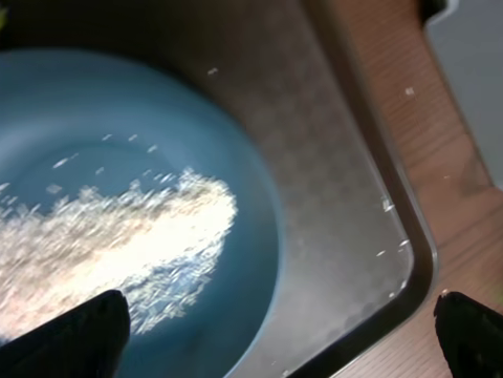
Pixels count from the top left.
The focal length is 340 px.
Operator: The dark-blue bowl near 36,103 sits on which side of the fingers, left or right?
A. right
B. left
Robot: B.
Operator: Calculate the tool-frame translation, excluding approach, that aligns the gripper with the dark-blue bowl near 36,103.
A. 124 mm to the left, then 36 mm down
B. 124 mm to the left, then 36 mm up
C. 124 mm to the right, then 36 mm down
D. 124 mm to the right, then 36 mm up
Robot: B.
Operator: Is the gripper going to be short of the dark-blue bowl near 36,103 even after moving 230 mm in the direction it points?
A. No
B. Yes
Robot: A.
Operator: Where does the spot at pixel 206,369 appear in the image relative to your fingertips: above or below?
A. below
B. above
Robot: A.
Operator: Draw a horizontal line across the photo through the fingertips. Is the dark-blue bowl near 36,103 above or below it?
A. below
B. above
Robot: B.
